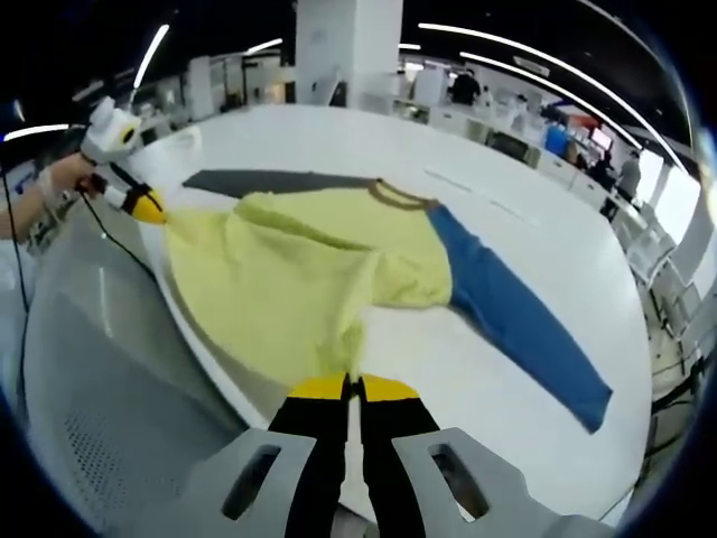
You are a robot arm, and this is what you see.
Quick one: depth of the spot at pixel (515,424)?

About 6.1 inches from the camera.

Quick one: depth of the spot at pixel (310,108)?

About 46.3 inches from the camera.

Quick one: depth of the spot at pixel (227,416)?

About 6.2 inches from the camera.

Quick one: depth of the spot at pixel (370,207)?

About 15.0 inches from the camera.

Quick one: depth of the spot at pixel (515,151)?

About 90.7 inches from the camera.

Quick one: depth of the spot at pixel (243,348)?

About 7.9 inches from the camera.

